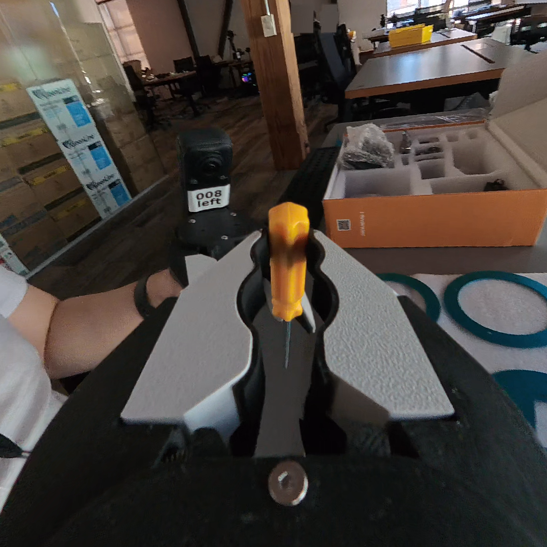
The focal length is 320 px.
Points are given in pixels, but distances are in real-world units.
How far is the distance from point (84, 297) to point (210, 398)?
0.438 m

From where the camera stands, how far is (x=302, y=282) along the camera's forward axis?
5.91 inches

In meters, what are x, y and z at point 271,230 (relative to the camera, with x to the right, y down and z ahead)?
(0.000, -0.018, 0.131)

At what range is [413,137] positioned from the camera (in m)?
0.646

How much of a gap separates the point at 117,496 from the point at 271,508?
2.4cm

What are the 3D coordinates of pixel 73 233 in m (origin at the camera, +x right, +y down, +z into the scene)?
(-1.524, -0.331, 2.575)

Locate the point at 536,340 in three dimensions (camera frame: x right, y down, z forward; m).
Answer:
(0.260, 0.063, 0.304)

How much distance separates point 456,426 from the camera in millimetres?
61

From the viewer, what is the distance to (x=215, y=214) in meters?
0.316

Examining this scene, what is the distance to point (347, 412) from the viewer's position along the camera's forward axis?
7.1cm

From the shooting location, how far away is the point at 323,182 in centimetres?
67.9

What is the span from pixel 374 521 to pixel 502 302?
39.0cm

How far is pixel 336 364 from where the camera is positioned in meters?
0.074

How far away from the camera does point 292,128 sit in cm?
266.8

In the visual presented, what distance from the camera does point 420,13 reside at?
421.9 cm
